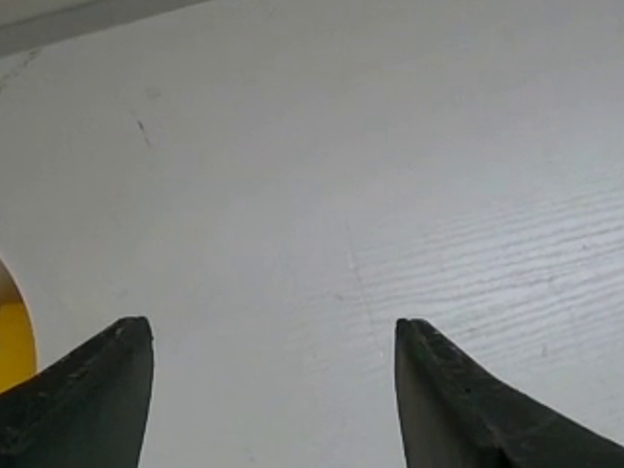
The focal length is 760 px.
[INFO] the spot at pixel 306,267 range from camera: 14.5 in.
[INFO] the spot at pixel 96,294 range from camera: 14.5 in.
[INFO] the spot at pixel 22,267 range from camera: 14.7 in.
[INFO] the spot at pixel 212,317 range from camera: 14.3 in.
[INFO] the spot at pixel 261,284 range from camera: 14.4 in.
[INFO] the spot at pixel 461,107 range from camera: 15.4 in.
